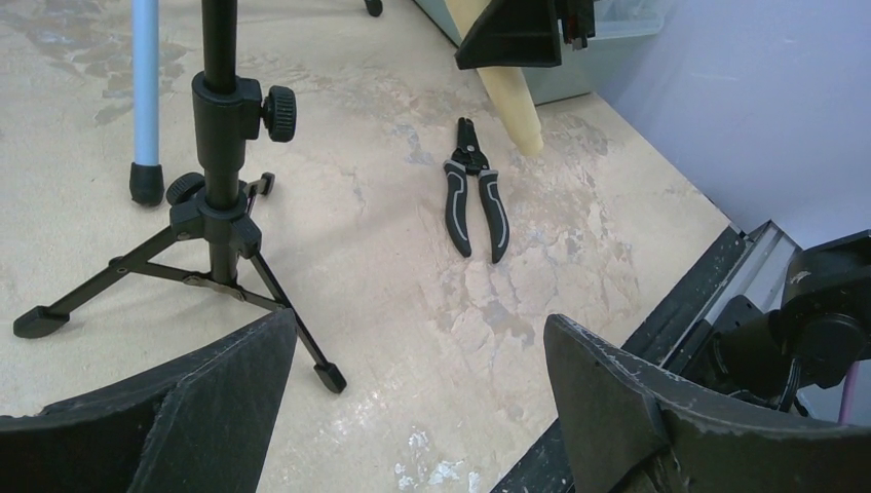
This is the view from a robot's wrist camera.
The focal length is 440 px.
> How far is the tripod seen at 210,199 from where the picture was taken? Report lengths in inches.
About 8 inches.
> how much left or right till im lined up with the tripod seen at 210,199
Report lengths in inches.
Left 4 inches.
